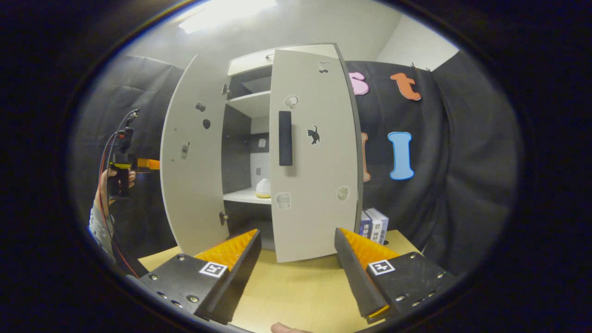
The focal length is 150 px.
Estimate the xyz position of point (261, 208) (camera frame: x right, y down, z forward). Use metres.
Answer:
(-0.198, 0.245, 0.783)

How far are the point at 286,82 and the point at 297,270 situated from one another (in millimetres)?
737

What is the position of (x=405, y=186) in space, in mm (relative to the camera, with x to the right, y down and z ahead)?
(630, 107, 695)

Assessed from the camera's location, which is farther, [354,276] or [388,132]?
[388,132]

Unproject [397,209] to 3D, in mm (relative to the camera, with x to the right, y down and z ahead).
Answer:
(601, 267, 714)

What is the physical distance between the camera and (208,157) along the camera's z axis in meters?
0.458

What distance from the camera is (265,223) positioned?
2.438 ft

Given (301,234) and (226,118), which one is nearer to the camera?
(301,234)

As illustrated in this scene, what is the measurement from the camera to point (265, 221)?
76.1 cm

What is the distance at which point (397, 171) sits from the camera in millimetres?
707

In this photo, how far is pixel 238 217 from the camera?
0.620 metres

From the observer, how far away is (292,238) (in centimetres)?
37.6

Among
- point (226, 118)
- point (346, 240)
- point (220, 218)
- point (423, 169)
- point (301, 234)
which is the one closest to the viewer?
point (346, 240)

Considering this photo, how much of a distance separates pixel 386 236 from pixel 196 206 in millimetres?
951

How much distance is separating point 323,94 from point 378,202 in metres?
0.710

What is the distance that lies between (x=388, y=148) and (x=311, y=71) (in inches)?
24.31

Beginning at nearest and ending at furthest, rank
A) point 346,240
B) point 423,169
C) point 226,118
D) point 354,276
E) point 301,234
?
1. point 354,276
2. point 346,240
3. point 301,234
4. point 226,118
5. point 423,169

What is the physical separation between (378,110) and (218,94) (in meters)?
0.840

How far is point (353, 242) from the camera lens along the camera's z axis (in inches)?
4.28

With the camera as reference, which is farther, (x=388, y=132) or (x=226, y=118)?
(x=388, y=132)

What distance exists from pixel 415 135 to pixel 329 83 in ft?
2.148

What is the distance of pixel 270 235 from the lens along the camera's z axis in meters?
0.613

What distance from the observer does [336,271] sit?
418mm
